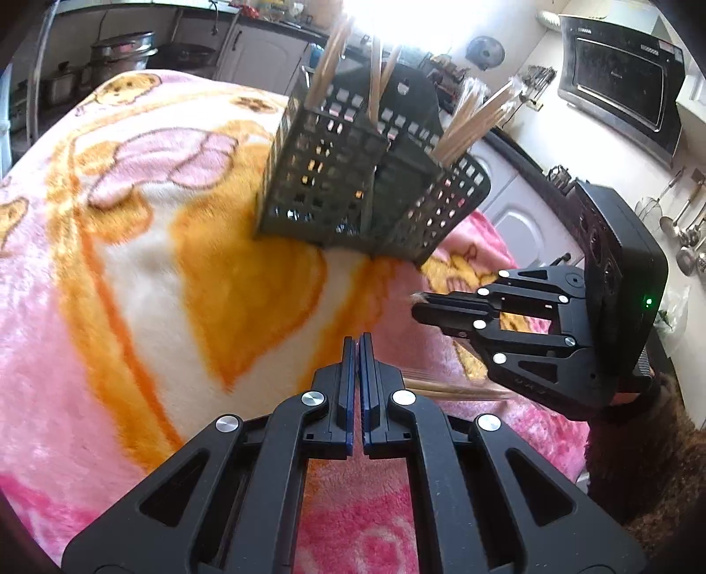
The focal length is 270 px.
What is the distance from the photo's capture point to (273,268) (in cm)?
19.0

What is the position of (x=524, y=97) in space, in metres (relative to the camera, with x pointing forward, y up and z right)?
(1.306, 1.304, 1.222)

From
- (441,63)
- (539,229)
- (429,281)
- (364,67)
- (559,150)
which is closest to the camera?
(364,67)

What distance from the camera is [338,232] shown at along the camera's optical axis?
22.4cm

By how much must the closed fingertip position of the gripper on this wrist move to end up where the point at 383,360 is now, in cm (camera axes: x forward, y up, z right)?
(5.4, -2.0, 2.2)

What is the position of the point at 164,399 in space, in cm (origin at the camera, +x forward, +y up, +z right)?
(10.3, -5.9, -9.4)

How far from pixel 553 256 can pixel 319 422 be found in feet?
2.433

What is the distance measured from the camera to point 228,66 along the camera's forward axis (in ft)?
3.310

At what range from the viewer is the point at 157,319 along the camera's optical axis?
0.125 meters

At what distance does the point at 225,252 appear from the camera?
17.7 centimetres

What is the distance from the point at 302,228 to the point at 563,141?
166.5 cm

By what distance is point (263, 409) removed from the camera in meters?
0.128

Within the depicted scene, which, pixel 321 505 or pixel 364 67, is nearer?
pixel 321 505

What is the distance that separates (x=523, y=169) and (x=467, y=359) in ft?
2.547

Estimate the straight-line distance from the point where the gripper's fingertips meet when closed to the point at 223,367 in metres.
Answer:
0.070

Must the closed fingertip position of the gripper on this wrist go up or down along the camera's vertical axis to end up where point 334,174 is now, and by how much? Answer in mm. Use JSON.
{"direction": "up", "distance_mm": 108}

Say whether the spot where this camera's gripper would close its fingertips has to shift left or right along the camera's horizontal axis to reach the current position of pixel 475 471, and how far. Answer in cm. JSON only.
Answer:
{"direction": "right", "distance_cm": 3.4}

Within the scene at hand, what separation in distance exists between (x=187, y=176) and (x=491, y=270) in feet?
1.344

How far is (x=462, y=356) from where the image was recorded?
227 millimetres

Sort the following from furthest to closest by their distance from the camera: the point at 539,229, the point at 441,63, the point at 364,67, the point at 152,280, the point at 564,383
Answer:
the point at 441,63
the point at 539,229
the point at 364,67
the point at 152,280
the point at 564,383

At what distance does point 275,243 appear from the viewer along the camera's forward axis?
0.669 feet

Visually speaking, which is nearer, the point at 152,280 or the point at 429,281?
the point at 152,280

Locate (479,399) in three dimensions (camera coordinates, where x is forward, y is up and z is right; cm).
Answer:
(19.7, -9.9, 10.8)

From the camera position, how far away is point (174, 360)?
0.388 feet

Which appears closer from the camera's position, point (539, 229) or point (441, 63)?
point (539, 229)

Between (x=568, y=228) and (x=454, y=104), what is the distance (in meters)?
1.433

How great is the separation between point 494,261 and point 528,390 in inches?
12.15
